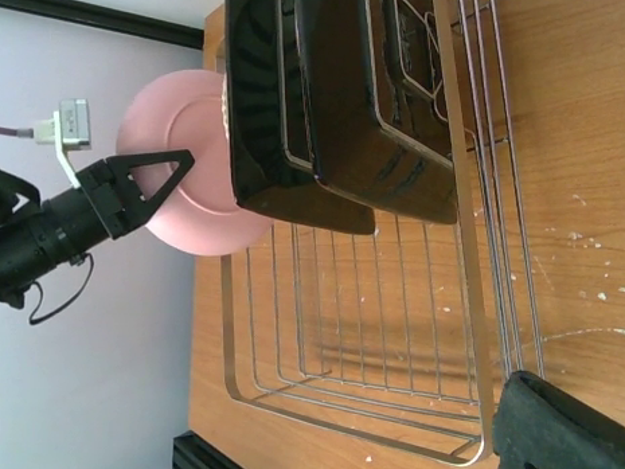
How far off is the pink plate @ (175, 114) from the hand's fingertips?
About 431 millimeters

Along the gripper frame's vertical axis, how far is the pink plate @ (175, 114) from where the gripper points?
Down: 87 millimeters

